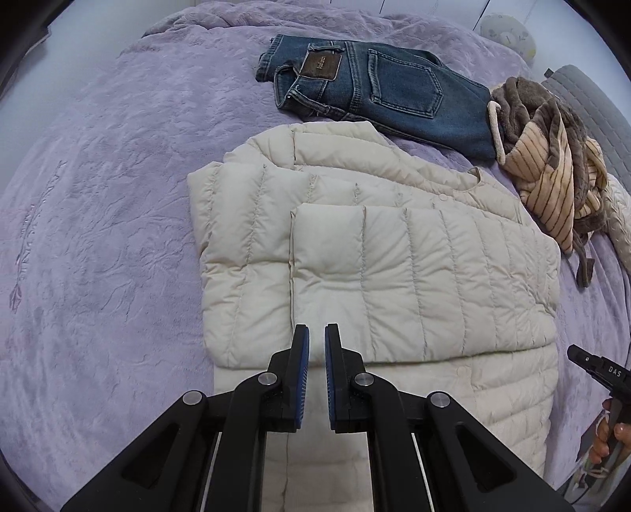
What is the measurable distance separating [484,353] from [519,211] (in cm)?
23.6

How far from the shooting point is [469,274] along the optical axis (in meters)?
0.182

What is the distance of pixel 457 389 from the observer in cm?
16.9

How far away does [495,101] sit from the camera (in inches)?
11.90

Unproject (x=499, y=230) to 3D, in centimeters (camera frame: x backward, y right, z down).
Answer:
(-20.3, 19.2, -4.1)

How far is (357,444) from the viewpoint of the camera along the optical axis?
14.0 cm

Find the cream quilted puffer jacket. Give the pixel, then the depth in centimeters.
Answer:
[394, 252], 18.1 centimeters

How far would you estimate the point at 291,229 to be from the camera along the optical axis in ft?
0.581

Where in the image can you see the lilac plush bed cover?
(98, 236)

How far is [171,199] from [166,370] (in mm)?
161

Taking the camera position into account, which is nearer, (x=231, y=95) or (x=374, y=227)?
(x=374, y=227)

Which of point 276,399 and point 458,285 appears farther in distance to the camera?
point 458,285

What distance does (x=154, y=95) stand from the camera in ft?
0.866

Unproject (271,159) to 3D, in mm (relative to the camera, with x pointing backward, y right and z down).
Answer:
(-205, -43, -101)

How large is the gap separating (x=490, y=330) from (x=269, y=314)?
0.191 metres

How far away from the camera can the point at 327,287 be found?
0.172m

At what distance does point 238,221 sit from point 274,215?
0.028 meters

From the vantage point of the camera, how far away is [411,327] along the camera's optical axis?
16.6cm

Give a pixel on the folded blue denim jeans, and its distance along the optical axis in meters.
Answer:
[378,98], 0.268 meters

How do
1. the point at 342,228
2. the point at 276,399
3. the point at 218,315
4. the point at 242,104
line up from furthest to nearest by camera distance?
the point at 242,104, the point at 342,228, the point at 218,315, the point at 276,399
